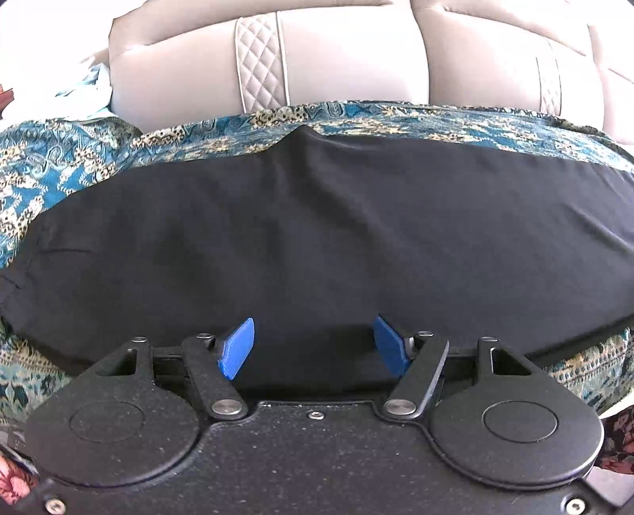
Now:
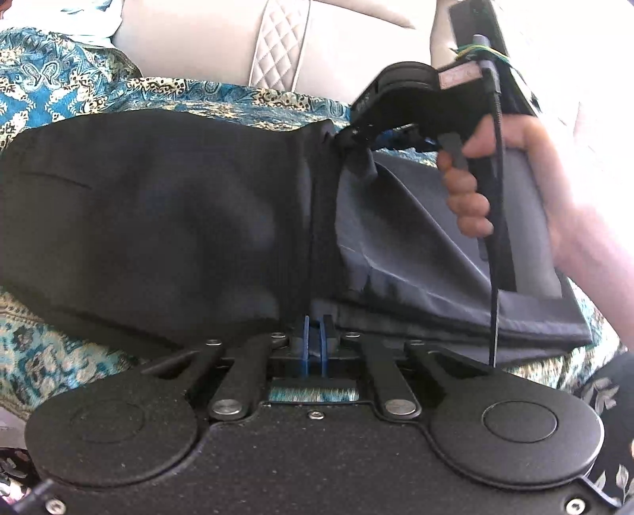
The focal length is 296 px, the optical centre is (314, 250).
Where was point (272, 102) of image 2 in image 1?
[269, 122]
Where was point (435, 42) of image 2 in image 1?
[420, 9]
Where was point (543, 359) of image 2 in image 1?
[600, 342]
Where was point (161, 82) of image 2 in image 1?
[161, 134]
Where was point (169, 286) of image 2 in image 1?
[143, 329]
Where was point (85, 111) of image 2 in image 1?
[98, 180]
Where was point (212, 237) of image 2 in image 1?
[182, 276]
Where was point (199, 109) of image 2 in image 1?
[196, 150]
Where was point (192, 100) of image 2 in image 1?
[193, 142]
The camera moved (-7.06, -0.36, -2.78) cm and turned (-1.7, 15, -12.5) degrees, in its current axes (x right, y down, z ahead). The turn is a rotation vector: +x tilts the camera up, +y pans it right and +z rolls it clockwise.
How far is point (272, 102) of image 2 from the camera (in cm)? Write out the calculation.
In image 1: (269, 122)
Lens distortion: too large to triangulate
Depth ≈ 46.4 cm
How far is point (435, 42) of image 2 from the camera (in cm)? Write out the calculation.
In image 1: (420, 9)
Lens distortion: too large to triangulate
Depth ≈ 51.9 cm
